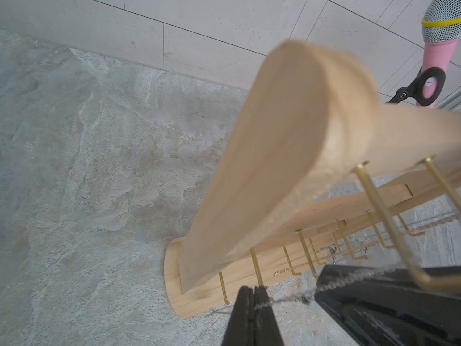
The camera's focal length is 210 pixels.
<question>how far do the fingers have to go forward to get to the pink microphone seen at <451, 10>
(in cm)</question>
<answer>23.5 centimetres in the pointing direction.</answer>
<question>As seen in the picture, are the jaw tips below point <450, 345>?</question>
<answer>No.</answer>
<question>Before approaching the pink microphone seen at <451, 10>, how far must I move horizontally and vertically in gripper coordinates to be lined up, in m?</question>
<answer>It's 0.230 metres to the right and 0.140 metres up in the gripper's frame.</answer>
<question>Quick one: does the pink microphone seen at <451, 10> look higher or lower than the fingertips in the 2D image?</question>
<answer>The pink microphone seen at <451, 10> is higher in the 2D image.</answer>
